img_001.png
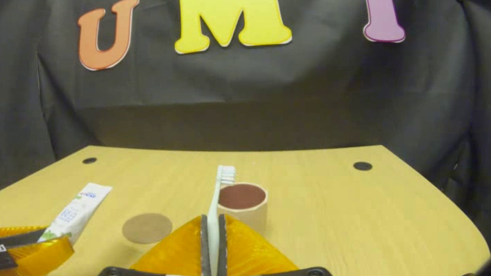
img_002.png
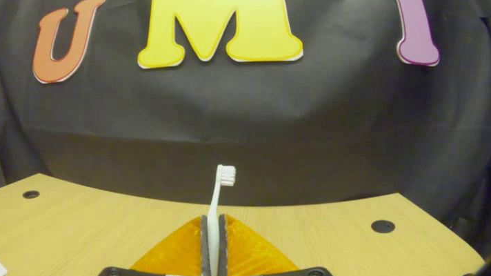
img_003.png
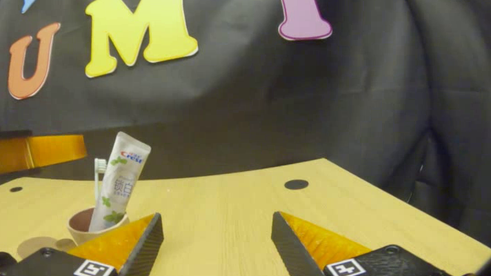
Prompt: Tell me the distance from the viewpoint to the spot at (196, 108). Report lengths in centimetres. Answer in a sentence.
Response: I'd say 53.7 centimetres.

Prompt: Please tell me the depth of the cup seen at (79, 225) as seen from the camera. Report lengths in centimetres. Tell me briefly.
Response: Around 19.6 centimetres.

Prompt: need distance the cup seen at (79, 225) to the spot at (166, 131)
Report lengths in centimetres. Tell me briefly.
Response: 38.2 centimetres or so.

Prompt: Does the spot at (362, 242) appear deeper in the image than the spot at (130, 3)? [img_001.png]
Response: No.

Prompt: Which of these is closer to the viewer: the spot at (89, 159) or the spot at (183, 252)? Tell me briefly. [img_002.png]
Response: Should be the spot at (183, 252).

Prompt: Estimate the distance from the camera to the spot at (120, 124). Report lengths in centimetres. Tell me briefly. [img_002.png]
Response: 43.6 centimetres, roughly.

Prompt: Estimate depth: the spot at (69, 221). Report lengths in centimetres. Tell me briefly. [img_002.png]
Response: 34.5 centimetres or so.

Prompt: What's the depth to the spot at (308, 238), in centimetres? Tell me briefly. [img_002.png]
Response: Maybe 35.9 centimetres.

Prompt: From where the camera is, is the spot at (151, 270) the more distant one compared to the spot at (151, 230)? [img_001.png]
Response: No.

